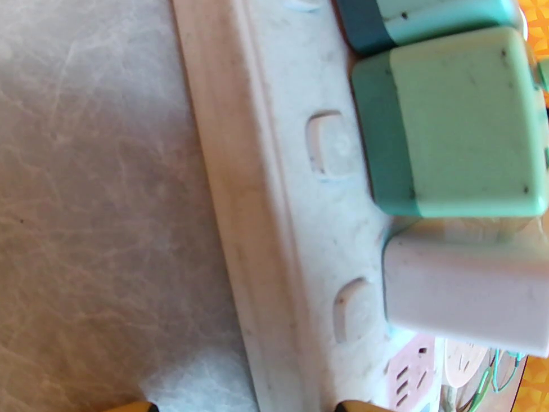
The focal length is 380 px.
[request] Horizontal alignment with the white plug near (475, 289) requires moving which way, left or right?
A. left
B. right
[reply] B
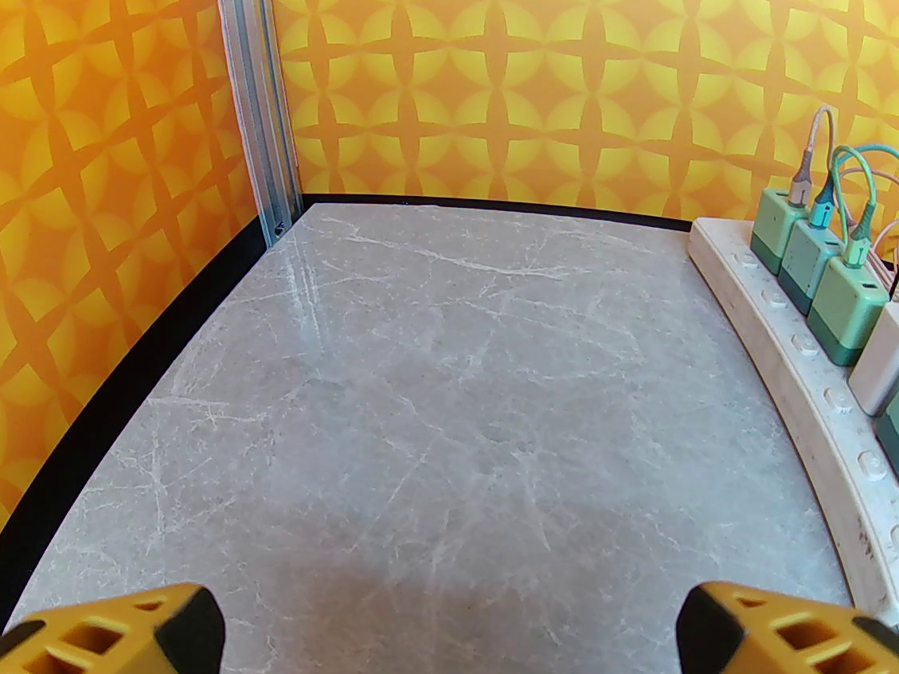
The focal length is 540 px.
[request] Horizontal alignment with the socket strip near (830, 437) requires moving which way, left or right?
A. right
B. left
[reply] A
